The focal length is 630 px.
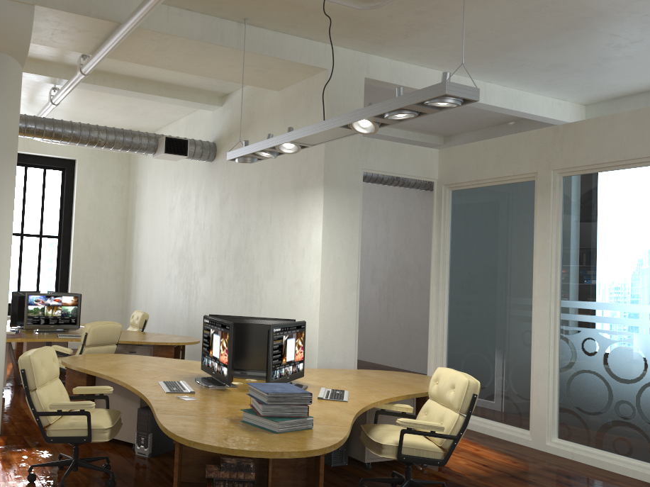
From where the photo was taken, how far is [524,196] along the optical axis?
7.65 metres

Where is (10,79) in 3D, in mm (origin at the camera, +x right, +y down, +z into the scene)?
(-3011, -1603, 5638)

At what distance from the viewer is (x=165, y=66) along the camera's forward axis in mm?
7316

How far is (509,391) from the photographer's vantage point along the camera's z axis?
7.63 meters

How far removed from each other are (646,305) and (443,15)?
340 cm

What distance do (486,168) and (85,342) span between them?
17.0ft

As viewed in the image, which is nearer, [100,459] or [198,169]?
[100,459]

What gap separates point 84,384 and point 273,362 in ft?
6.66

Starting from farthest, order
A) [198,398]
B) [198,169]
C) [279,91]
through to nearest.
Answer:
[198,169] > [279,91] > [198,398]

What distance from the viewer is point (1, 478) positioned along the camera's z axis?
14.7ft

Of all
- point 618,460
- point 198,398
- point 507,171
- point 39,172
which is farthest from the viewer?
point 39,172

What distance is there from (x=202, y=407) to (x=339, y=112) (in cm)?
441

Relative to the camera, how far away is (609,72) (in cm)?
885

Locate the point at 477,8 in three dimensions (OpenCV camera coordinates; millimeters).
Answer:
(1470, -2340, 6724)

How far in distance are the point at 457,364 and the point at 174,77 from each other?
5328 millimetres

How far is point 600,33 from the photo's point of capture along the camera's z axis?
7511 mm

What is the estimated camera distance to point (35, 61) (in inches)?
310

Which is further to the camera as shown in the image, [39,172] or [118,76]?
[39,172]

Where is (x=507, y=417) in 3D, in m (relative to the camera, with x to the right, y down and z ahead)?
(1.98, 1.94, 7.63)

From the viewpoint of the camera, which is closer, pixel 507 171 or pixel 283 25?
pixel 283 25

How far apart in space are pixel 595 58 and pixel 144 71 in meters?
5.57

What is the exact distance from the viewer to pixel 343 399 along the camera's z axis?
503 cm

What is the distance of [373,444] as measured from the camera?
4950mm
